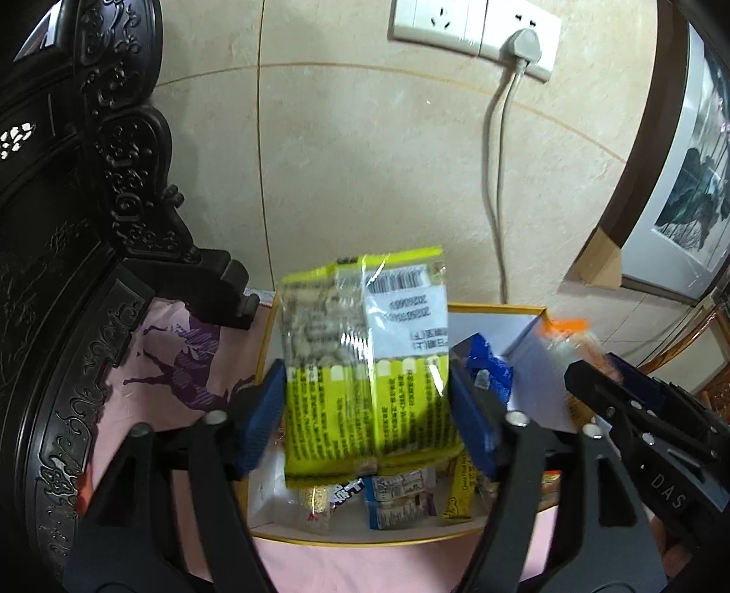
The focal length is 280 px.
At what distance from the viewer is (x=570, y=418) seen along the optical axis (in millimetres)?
222

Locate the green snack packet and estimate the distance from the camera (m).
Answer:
[370, 364], 0.106 m

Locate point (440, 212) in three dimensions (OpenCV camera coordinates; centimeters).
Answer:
(9.3, -9.4, 32.5)

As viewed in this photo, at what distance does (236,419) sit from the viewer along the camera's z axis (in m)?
0.08

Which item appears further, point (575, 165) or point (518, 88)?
point (575, 165)

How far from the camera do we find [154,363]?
0.990 ft

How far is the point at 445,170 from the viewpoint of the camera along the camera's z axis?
285 millimetres

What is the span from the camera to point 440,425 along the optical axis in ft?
0.34

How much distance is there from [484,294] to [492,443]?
1.280 feet

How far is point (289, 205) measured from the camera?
32.7 cm

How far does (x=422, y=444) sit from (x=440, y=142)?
10.95 inches

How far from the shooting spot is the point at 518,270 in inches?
15.02

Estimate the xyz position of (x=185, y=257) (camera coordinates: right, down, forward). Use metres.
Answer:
(-0.213, -0.038, 0.284)

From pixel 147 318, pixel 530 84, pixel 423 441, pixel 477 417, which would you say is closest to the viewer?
pixel 477 417

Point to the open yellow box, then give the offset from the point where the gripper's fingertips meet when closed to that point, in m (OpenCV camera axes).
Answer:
(495, 307), offset (0.149, -0.015, 0.163)

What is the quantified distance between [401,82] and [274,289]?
346 mm

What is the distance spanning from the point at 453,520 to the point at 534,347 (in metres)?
0.23

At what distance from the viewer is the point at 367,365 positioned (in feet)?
0.35

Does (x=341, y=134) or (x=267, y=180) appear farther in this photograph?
(x=267, y=180)
